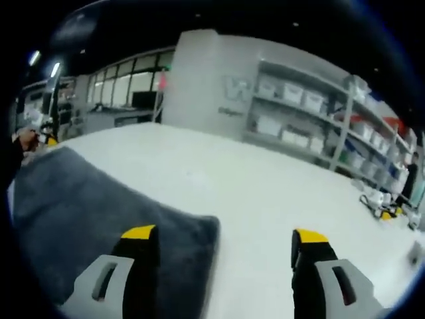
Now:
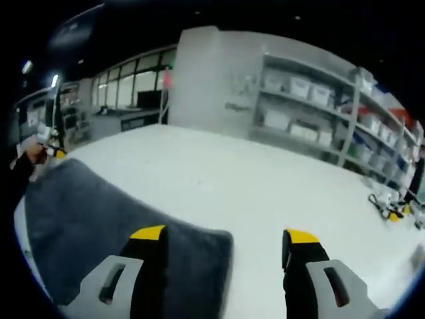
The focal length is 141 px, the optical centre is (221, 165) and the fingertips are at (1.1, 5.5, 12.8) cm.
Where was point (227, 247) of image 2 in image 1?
[213, 233]
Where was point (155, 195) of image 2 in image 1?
[146, 183]
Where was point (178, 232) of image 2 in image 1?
[166, 217]
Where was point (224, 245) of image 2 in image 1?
[210, 231]
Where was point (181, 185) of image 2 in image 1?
[172, 175]
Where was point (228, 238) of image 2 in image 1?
[214, 224]
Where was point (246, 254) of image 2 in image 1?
[234, 242]
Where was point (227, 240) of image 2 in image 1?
[213, 225]
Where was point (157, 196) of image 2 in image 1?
[148, 184]
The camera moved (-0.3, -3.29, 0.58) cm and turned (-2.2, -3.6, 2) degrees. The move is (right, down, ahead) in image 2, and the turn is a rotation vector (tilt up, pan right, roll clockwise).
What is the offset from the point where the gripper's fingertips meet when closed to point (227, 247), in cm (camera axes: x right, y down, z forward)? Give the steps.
In image 1: (213, 233)
Lens distortion: too large to triangulate
Depth by eye ≈ 19.3 cm
Right of the camera ≈ 0.9 cm
Down from the camera ≈ 12.8 cm
From the fingertips = (right, down, depth) - fingertips = (0.9, 12.8, 19.3) - (1.1, 5.5, 12.8) = (-0.2, 7.3, 6.5) cm
Would closing now pinch that exact spot? no
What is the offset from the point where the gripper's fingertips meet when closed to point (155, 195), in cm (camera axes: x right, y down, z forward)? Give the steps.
In image 1: (146, 183)
Lens distortion: large, but it mostly cancels out here
With the camera's turn undone = (146, 183) rotated by (2.2, 3.6, -2) degrees = (158, 179)
Parallax in y = 179 - 195 = -16 px
Pixels from centre = 179 - 165 = 14 px
Depth = (focal length × move down - pixels from centre × move ahead) / parallax = (141 × (-3.29) - 14 × 0.58) / (-16) = (-463.89 - 8.12) / (-16) = -472.01 / (-16) = 29.5 cm
Right of the camera ≈ -15.2 cm
Down from the camera ≈ 6.7 cm
From the fingertips = (right, down, depth) - fingertips = (-15.2, 6.7, 29.5) - (1.1, 5.5, 12.8) = (-16.3, 1.2, 16.7) cm
Would closing now pinch that exact spot? no
